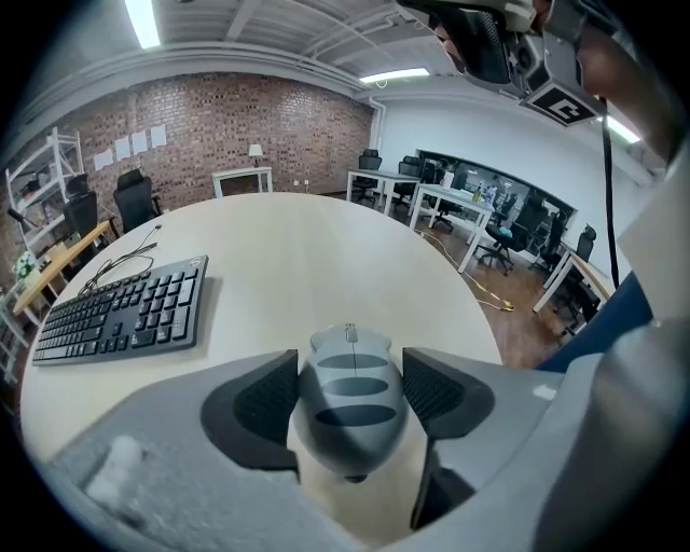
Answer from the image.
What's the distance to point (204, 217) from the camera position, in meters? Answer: 0.372
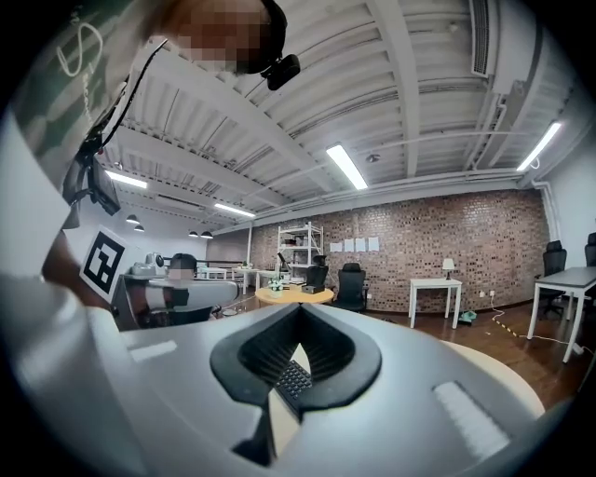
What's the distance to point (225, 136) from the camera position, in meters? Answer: 1.793
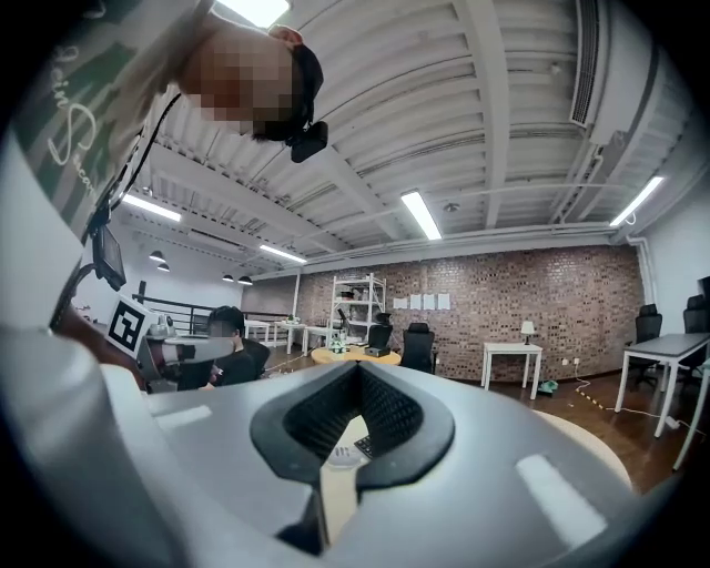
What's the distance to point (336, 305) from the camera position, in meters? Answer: 4.169
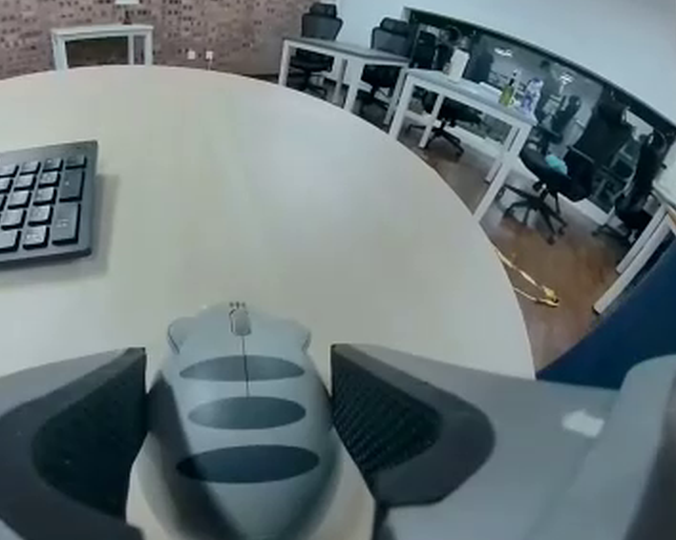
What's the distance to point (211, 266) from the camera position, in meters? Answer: 0.165
